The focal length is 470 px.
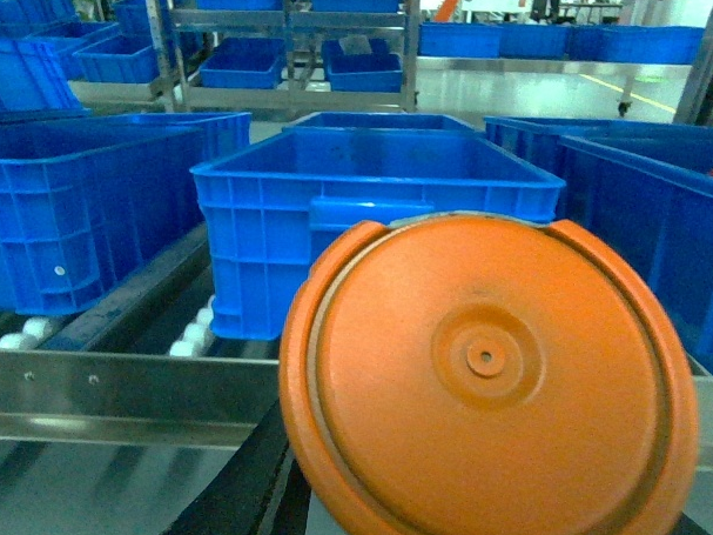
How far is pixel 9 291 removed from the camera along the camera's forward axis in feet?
1.600

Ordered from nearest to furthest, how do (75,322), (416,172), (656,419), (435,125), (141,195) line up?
(656,419) < (75,322) < (141,195) < (416,172) < (435,125)

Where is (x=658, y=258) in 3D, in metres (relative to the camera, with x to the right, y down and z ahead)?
(0.324, -0.010, 0.500)

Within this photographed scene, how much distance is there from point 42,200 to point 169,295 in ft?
0.550

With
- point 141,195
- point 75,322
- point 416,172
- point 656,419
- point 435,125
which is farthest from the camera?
point 435,125

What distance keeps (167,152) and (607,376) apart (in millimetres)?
727

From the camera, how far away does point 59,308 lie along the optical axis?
0.488m

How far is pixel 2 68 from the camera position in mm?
999

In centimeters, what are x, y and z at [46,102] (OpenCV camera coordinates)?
(-71.2, -37.8, 109.5)

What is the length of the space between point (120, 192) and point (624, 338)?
23.60 inches

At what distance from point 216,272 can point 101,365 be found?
12.6 centimetres

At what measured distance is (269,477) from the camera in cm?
6.6

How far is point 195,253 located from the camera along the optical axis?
2.109ft

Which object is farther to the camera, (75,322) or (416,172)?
(416,172)

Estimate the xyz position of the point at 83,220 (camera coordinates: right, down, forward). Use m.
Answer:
(-0.285, -0.049, 0.497)

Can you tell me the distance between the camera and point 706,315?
0.423m

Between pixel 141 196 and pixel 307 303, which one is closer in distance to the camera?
pixel 307 303

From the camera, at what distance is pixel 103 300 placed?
0.488m

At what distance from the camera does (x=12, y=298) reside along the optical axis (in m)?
0.491

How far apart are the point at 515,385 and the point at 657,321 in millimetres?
22

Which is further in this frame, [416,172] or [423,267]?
[416,172]

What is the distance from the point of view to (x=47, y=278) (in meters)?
0.481

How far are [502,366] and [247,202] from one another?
361mm
